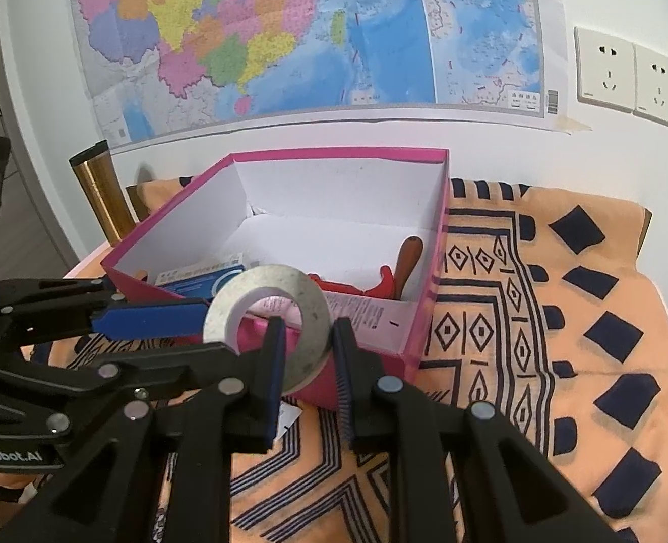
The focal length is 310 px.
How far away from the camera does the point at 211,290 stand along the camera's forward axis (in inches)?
10.92

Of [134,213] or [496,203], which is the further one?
[134,213]

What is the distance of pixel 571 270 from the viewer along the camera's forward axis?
0.281m

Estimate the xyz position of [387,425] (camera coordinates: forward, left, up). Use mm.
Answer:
(72, -14, -39)

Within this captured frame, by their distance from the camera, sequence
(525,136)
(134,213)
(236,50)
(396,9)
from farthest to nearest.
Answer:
1. (134,213)
2. (236,50)
3. (525,136)
4. (396,9)

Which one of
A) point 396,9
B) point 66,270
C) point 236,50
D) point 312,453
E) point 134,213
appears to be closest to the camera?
point 312,453

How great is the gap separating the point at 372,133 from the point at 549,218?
0.796 ft

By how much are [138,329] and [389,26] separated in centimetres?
36.4

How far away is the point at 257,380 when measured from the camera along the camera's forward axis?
8.1cm

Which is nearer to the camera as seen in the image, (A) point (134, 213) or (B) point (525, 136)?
(B) point (525, 136)

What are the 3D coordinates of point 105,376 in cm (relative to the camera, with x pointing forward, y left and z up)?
(7.3, 7.0, -3.5)

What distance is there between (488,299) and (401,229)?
140 millimetres

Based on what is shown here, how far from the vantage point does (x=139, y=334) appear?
124 mm

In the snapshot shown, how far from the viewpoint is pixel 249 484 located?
0.179 metres

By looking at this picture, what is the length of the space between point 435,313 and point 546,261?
6.35 inches

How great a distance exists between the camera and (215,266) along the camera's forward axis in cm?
30.3

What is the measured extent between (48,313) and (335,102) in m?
0.370

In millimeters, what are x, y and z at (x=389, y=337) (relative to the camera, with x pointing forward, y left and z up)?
(215, -40, -47)

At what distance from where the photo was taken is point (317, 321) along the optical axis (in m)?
0.124

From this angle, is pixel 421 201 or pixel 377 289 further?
pixel 421 201

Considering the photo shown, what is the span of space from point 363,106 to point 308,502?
401mm

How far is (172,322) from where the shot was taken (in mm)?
132

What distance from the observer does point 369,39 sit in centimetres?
27.9
